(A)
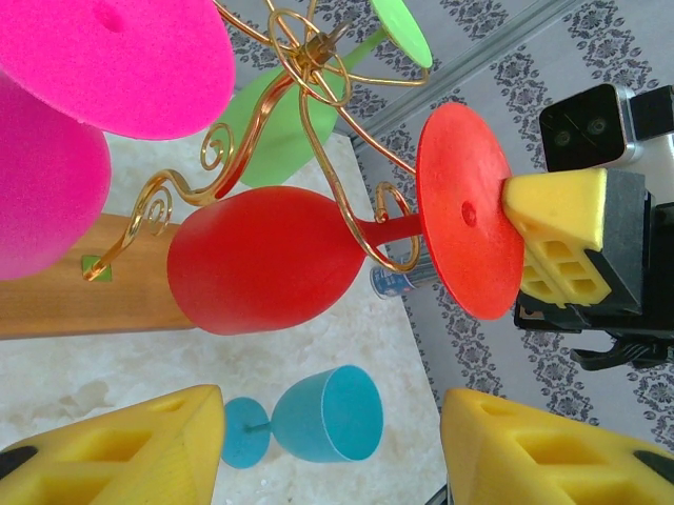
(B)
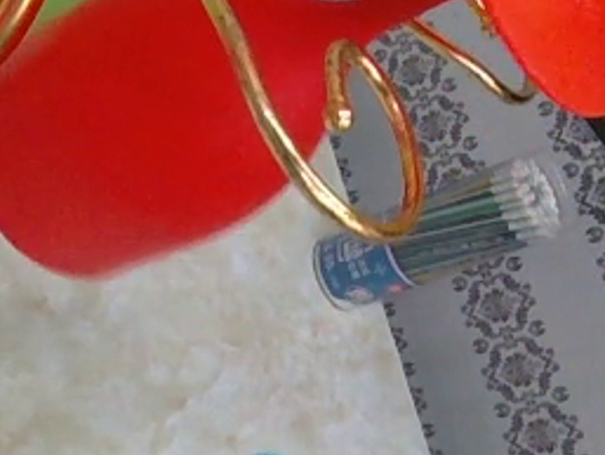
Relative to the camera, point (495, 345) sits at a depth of 0.86 m.
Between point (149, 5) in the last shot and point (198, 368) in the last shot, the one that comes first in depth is point (149, 5) in the last shot.
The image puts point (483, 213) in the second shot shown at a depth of 0.69 m.
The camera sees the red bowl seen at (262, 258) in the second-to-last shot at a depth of 0.19 m.
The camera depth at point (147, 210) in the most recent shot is 0.25 m.
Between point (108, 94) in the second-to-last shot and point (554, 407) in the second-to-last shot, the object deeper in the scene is point (554, 407) in the second-to-last shot.
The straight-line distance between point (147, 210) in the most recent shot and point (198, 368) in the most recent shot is 0.39 m.
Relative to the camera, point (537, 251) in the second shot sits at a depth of 0.84 m.
